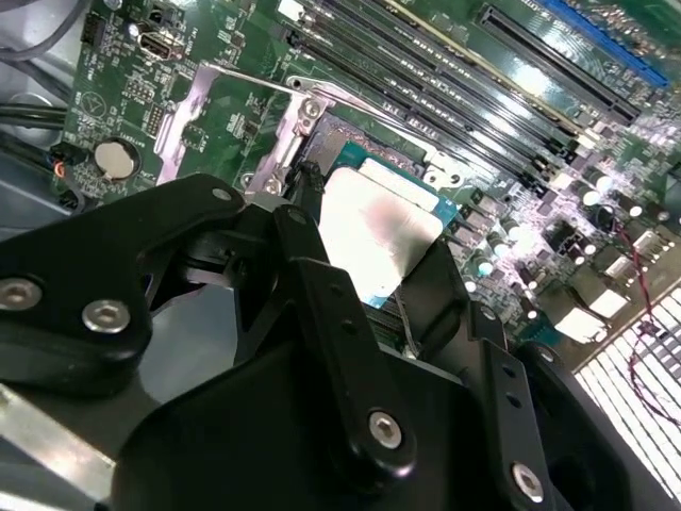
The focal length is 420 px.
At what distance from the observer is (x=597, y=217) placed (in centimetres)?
22.5

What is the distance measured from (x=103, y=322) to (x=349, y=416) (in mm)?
39

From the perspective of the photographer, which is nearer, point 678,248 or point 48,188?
point 678,248

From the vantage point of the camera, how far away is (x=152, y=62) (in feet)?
0.656

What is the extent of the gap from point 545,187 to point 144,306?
0.651 ft

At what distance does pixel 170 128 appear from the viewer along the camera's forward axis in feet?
0.522

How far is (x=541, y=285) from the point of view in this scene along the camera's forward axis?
256 mm

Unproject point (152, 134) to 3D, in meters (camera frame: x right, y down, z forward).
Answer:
(-0.097, -0.061, 0.218)

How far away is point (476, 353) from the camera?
0.331 ft

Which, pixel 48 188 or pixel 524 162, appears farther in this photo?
pixel 48 188

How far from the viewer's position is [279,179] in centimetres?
22.1

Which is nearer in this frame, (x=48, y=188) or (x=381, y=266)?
(x=381, y=266)

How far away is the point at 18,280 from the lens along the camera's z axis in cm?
6.1

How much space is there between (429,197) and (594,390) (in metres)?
0.163

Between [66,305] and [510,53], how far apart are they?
0.202 meters

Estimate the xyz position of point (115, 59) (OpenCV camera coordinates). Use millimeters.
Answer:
(-107, -93, 200)

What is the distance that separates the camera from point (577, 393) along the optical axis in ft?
0.340

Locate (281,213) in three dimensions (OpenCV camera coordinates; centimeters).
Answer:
(-1.5, -1.0, 11.3)

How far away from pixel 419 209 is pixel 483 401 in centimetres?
7.8

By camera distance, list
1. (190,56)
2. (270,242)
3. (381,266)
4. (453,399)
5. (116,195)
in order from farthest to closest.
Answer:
(116,195) > (190,56) > (381,266) > (270,242) > (453,399)

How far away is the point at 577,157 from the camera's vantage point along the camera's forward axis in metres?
0.198

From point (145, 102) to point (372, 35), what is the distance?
117 millimetres

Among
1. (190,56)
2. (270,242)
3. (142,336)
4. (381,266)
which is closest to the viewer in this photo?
(142,336)
